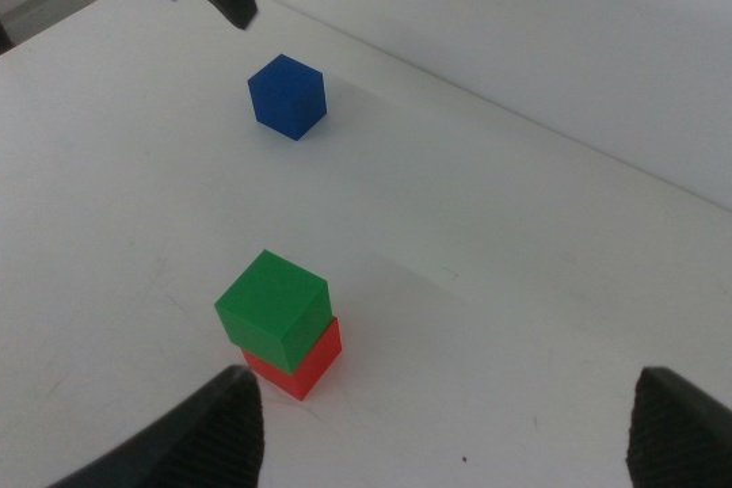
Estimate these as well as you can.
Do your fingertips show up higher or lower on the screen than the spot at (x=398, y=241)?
lower
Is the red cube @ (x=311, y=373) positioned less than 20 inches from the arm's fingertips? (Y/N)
Y
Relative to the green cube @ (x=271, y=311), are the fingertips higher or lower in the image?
lower
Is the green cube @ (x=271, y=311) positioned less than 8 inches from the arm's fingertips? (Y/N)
N
